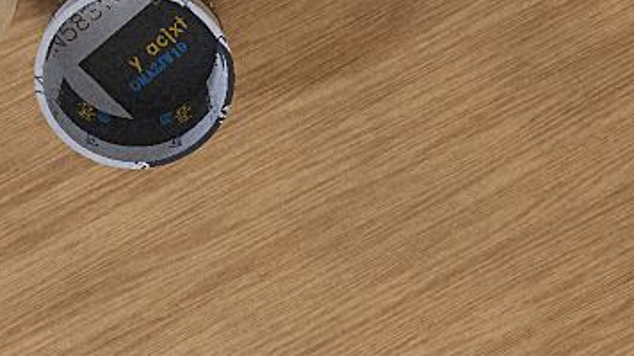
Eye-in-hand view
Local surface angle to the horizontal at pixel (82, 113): 88°
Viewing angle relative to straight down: 28°
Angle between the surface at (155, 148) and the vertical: 1°
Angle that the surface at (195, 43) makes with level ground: 0°
